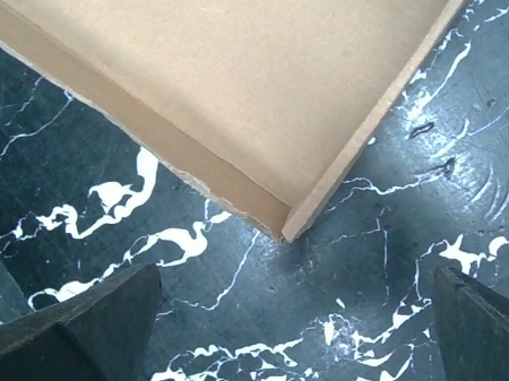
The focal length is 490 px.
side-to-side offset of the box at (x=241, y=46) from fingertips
3 centimeters to the left
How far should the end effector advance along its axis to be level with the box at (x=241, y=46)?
about 14 centimeters
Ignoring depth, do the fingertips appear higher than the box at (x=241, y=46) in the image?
no
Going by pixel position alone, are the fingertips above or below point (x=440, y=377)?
above
